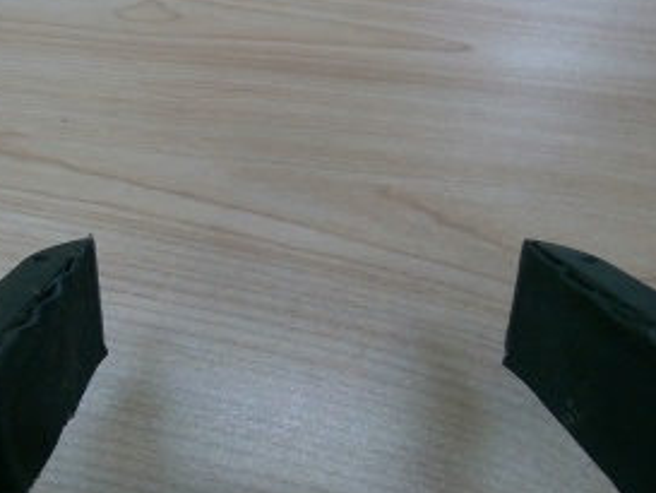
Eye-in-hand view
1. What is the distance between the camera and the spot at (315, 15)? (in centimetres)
Estimated at 16.7 centimetres.
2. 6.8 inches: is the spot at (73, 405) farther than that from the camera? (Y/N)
N
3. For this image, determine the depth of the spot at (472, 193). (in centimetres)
The depth is 14.3 centimetres.
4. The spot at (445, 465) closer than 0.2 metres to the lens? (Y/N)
Y
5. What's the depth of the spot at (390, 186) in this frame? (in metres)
The depth is 0.141 metres.
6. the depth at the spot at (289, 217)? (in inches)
5.2 inches.
